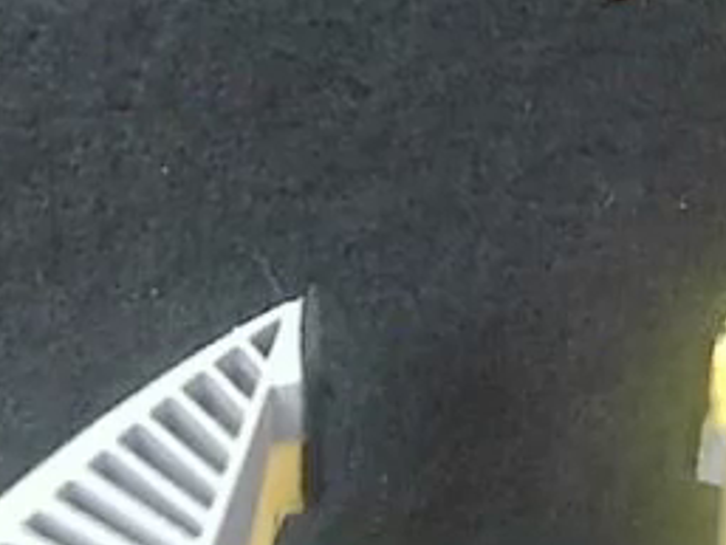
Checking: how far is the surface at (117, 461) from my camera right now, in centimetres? Approximately 10.3 centimetres.
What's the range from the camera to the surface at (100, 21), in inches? Depth: 7.2 inches.
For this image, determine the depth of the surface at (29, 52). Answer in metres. 0.181 metres or so.
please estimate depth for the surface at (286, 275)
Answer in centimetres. It's 17.5 centimetres away.
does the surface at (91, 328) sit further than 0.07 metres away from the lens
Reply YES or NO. YES
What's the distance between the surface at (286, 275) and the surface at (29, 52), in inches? That's roughly 1.9 inches.
